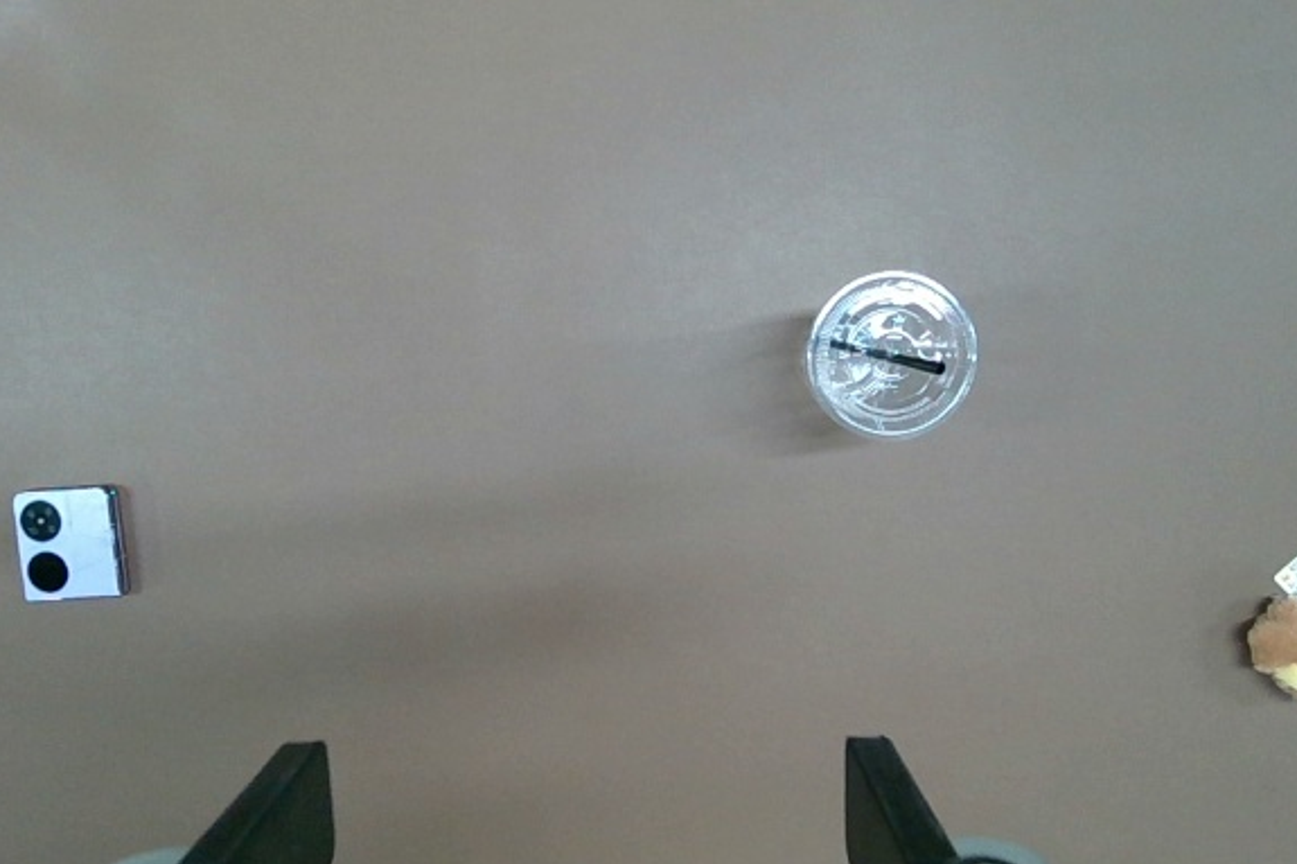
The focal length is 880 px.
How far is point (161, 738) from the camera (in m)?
0.689
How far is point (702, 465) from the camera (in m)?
0.653
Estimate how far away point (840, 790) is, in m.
0.674
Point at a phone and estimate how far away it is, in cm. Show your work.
Position in the image: (68, 542)
Endpoints: (64, 488), (77, 598)
Size in the image = √((77 − 64)² + (598 − 488)²) = 111 px
True size ≈ 8.5 cm
Distance = focal length × true size / size in the image = 880 × 8.5 / 111 = 67.4 cm
